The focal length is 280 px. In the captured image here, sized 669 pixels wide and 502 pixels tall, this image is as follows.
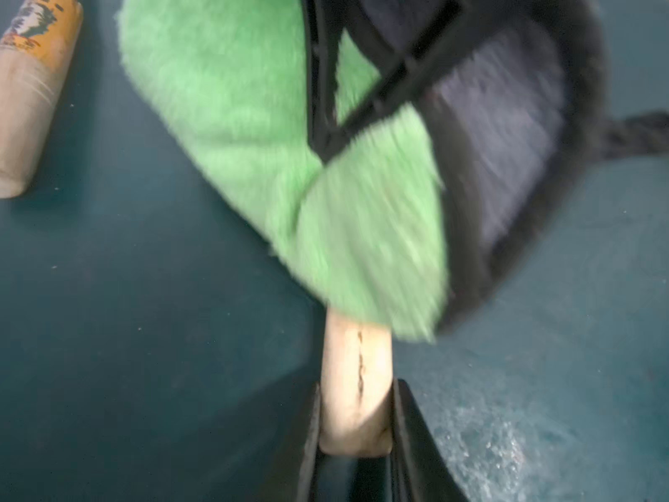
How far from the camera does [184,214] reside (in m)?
0.127

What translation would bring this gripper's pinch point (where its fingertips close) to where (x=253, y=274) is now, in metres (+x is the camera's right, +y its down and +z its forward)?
(-0.040, -0.040, 0.021)

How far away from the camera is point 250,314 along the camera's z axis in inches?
4.34

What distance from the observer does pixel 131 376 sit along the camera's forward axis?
0.330 feet

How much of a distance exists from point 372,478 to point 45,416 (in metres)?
0.103

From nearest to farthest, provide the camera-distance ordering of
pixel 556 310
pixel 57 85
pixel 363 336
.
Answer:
pixel 363 336, pixel 556 310, pixel 57 85

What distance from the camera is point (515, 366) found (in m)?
0.105

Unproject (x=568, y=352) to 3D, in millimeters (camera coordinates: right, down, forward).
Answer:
(95, 39, 108)

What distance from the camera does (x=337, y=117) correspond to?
90 millimetres

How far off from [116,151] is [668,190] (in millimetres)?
294

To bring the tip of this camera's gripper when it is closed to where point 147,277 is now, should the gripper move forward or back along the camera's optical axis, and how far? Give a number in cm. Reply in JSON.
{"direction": "forward", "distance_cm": 1.9}

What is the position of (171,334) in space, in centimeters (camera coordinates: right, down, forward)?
(-5.8, 2.8, 10.6)

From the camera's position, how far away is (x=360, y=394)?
0.081 meters

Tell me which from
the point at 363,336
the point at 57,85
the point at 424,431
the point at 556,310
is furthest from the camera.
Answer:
the point at 57,85

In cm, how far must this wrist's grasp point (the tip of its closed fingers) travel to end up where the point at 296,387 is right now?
2.1

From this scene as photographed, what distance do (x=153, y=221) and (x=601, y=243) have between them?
20.9cm

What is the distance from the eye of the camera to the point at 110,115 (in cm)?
14.8

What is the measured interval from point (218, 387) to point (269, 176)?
0.070 m

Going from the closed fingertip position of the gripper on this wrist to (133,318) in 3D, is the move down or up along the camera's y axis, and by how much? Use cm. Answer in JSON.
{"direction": "up", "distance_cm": 2.5}

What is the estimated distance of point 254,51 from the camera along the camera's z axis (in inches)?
3.51

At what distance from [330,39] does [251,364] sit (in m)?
0.101

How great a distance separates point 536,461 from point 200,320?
127 millimetres

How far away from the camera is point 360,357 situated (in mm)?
85

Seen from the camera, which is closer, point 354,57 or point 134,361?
point 354,57

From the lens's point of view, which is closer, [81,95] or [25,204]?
[25,204]

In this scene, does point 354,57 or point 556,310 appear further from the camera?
point 556,310

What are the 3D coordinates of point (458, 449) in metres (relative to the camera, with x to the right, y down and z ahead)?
(0.043, 0.063, 0.094)
